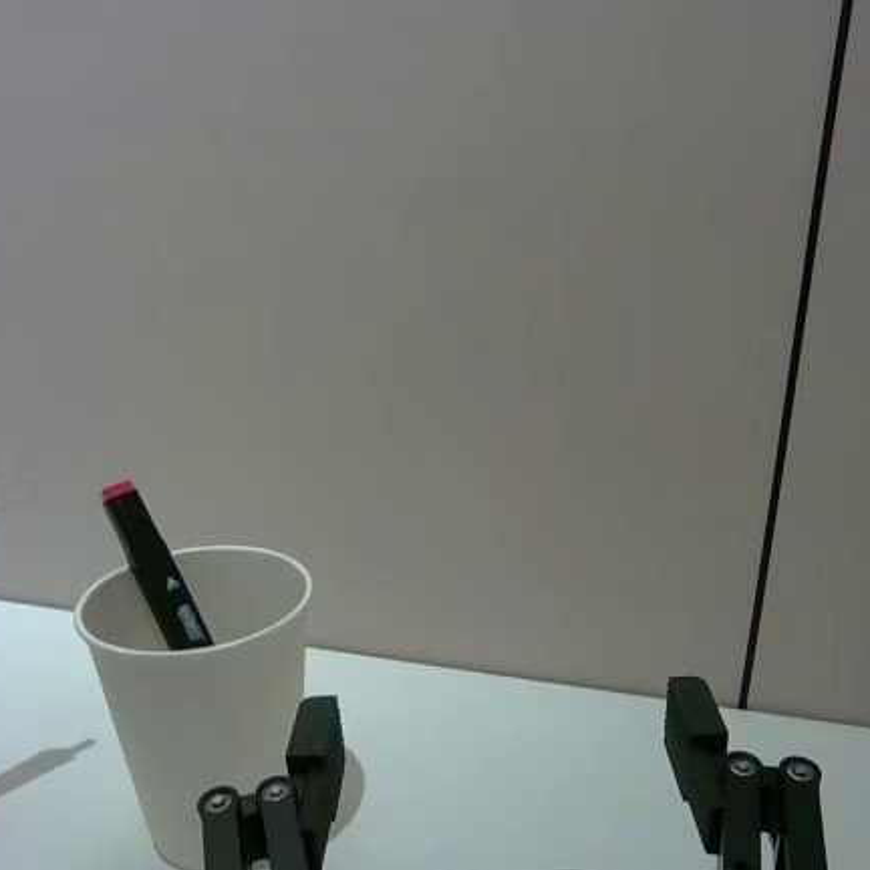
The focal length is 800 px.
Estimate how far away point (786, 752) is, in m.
0.40
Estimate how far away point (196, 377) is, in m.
0.44
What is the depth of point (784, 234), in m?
0.34
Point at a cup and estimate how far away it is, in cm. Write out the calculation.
Position in the image: (204, 715)
Opposite edges: (118, 734), (302, 669)
Apparent size = √((302 − 118)² + (734 − 669)²) = 195 px
True size ≈ 7.2 cm
Distance from the camera = focal length × true size ÷ apparent size = 800 × 7.2 ÷ 195 = 29.5 cm
